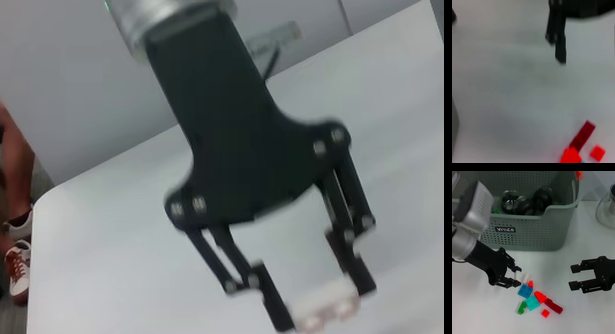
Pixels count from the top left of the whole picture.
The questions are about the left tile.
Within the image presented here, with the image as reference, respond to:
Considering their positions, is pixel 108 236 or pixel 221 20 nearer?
pixel 221 20

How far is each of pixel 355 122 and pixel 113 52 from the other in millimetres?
291

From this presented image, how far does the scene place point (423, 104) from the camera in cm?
59.3

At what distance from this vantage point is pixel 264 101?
333mm

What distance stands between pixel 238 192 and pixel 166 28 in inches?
3.36

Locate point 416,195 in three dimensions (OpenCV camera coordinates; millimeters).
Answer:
(137, 20, 494)

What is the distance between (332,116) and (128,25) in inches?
13.35

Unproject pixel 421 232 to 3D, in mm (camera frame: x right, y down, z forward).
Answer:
(130, 43, 459)

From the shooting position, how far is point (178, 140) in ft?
2.431

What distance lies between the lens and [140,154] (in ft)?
2.471

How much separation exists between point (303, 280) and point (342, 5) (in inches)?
16.49

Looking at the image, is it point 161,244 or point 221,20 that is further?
point 161,244

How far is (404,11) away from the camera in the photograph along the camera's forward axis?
30.51 inches

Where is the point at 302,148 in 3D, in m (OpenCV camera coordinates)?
(0.039, -0.009, 0.335)

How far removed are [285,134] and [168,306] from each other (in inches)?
8.61

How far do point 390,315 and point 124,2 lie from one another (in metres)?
0.232

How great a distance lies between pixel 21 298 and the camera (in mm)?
2007

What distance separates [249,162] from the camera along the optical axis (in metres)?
0.335

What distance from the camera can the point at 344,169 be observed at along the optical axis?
341 millimetres

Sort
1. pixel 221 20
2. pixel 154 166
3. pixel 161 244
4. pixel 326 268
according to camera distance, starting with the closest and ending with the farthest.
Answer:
pixel 221 20 → pixel 326 268 → pixel 161 244 → pixel 154 166

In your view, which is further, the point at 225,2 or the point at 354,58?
the point at 354,58

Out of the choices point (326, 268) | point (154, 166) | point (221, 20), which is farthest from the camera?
point (154, 166)

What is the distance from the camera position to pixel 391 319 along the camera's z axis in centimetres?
40.7
